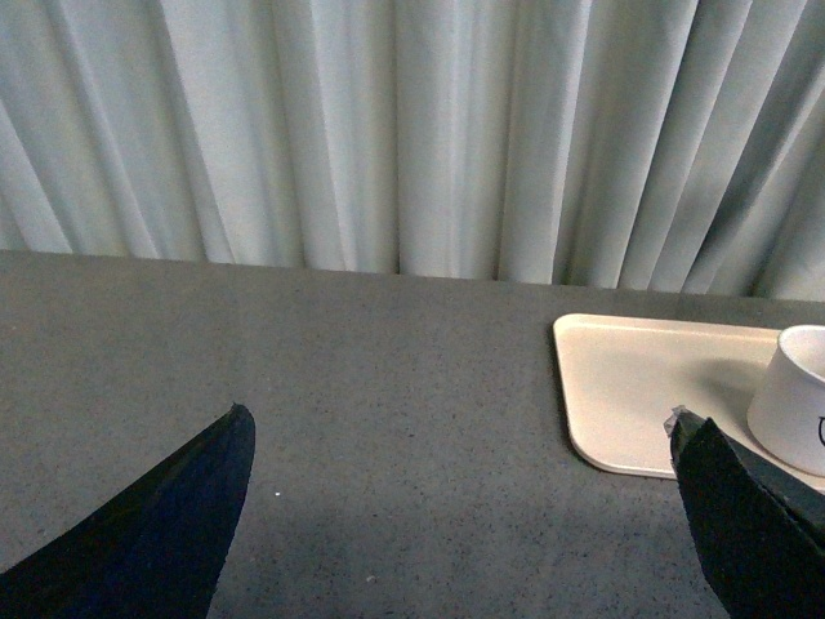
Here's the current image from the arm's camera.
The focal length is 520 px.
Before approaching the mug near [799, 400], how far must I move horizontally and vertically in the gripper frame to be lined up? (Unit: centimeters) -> Right: 27.4 centimeters, then down: 16.8 centimeters
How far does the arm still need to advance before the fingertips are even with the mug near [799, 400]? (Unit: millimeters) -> 213 millimeters
